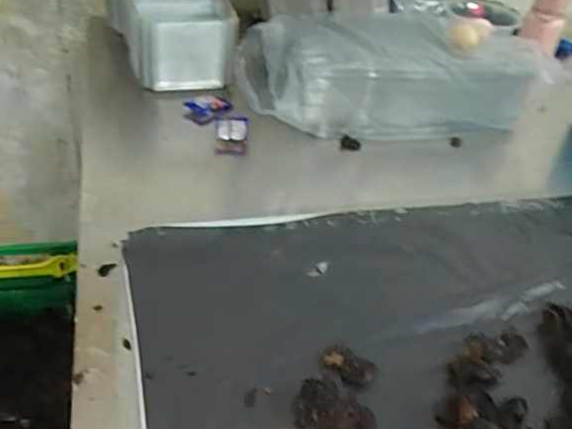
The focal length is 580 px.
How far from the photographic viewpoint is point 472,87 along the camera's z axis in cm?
100.7

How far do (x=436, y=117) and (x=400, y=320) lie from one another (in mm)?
486

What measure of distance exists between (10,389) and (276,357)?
0.62m

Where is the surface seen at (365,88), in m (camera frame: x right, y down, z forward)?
(0.131, -0.209, 0.945)

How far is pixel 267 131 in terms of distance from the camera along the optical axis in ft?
3.25

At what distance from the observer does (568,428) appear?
562mm

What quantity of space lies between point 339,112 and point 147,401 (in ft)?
1.90

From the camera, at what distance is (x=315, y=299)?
657mm

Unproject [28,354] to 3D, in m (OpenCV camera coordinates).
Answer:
(-0.460, 0.251, 1.036)

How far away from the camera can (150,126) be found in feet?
3.32

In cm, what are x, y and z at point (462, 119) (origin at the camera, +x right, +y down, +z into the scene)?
(31.9, -17.1, 103.4)

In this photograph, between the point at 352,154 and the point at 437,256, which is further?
the point at 352,154

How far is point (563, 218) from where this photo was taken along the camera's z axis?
0.88 meters

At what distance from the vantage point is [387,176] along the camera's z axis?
3.141 ft

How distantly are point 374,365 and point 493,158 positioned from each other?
1.888ft

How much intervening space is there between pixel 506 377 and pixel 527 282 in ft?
0.55

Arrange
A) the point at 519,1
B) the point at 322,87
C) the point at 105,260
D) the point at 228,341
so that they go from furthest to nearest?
1. the point at 519,1
2. the point at 322,87
3. the point at 105,260
4. the point at 228,341

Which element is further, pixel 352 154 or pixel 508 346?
pixel 352 154

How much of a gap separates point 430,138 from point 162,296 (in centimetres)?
62.1

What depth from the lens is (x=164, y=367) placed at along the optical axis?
0.57 m

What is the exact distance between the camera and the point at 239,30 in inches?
42.26

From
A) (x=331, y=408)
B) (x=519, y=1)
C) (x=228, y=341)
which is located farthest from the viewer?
(x=519, y=1)

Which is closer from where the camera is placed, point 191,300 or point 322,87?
point 191,300
